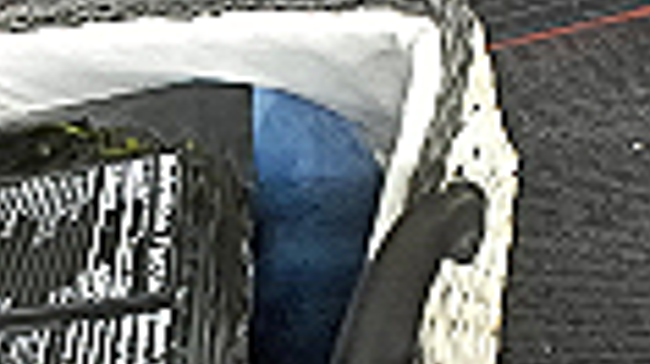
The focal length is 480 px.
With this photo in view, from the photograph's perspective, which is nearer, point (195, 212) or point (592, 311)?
point (195, 212)

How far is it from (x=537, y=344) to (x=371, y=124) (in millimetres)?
151

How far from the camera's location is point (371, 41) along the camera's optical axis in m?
0.180

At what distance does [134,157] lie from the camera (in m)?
0.210

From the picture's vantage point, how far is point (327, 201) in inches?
8.62

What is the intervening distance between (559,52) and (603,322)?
162mm

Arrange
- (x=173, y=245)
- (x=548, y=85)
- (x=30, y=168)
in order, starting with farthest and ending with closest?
(x=548, y=85)
(x=30, y=168)
(x=173, y=245)

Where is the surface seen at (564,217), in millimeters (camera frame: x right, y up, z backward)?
(135, -20, -282)

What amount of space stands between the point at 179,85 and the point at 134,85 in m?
0.035

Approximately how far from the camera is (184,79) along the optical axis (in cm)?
25.9

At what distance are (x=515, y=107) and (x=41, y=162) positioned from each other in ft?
0.895

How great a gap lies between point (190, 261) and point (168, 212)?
2.6cm

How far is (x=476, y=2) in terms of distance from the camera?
0.343m

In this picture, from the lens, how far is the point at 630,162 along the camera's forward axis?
0.905ft

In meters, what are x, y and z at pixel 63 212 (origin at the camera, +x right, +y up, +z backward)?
(-0.109, -0.013, -0.195)

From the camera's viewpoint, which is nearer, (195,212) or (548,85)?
(195,212)

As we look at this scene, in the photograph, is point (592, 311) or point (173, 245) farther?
point (592, 311)

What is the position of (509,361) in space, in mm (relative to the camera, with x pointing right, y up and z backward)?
(101, -99, -274)

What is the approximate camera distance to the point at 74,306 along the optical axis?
0.540ft

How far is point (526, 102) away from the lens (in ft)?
1.013

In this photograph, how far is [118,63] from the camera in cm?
25.8

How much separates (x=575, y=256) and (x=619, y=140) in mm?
71

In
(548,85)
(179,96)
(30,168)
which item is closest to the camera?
(30,168)
